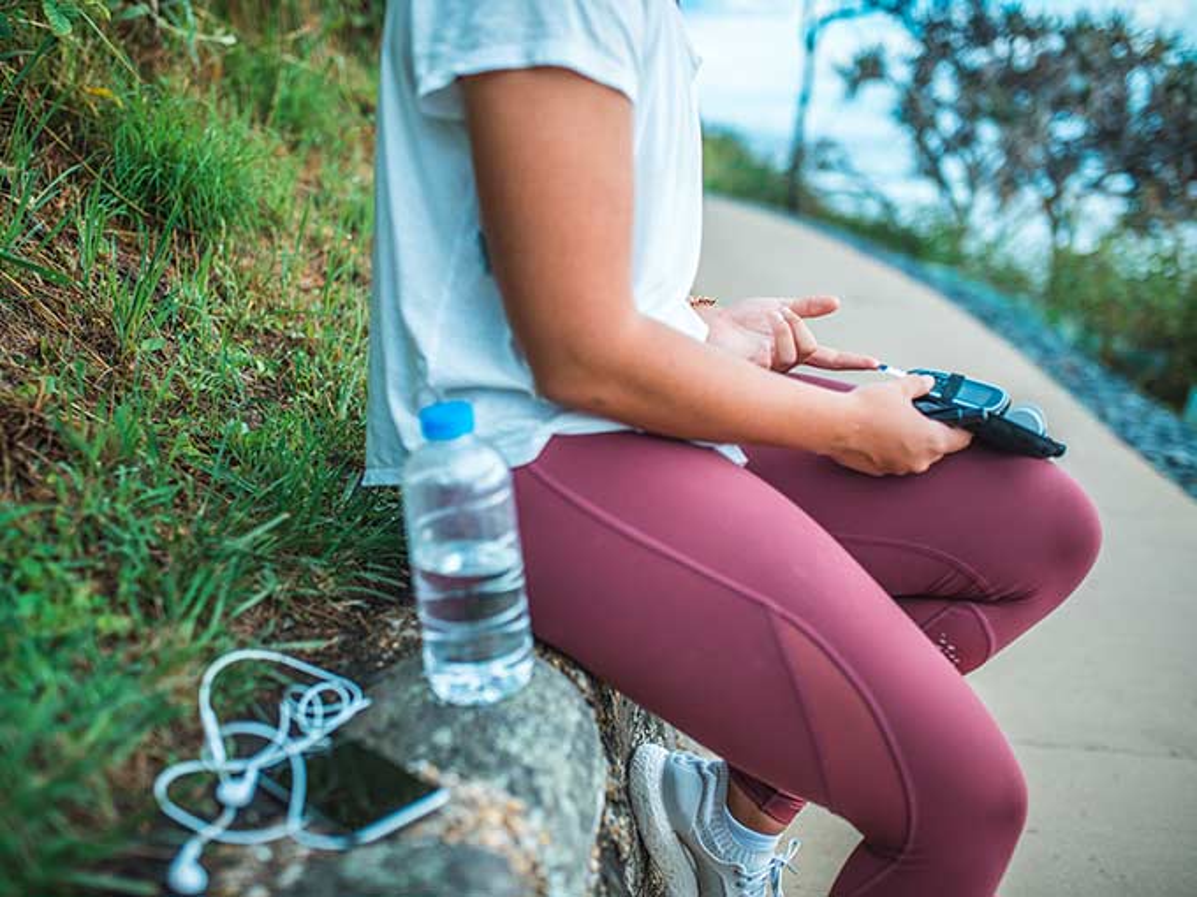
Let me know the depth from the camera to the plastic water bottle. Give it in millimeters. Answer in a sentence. I'd say 1135 millimetres.
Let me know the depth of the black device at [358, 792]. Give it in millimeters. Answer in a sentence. I'd say 1038 millimetres.
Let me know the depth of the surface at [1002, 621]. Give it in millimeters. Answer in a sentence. I'd say 1283 millimetres.
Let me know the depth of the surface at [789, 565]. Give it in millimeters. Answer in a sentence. I'd say 1083 millimetres.
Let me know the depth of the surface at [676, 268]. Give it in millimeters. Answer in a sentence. I'd say 1148 millimetres.
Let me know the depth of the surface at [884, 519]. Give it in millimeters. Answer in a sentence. I'd say 1261 millimetres.
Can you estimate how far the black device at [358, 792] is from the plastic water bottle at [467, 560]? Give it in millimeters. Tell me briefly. About 181 millimetres.
